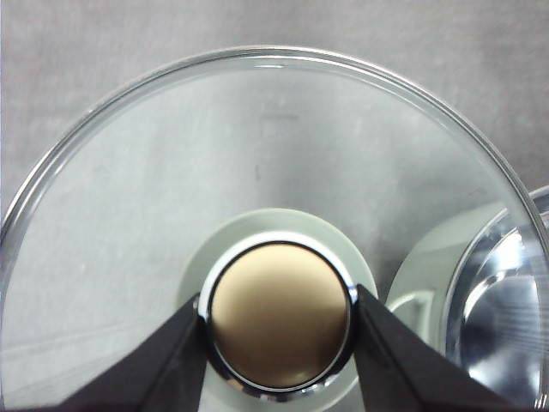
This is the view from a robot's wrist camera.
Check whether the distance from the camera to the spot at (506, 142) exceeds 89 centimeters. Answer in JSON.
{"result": false}
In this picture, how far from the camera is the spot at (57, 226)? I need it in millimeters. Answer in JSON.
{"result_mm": 389}
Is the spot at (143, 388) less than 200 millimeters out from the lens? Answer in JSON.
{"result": true}
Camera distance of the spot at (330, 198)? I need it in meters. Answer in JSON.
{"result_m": 0.403}
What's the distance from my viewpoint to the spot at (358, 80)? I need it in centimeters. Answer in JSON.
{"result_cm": 18.0}
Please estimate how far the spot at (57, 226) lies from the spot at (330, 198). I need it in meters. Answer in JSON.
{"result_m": 0.274}
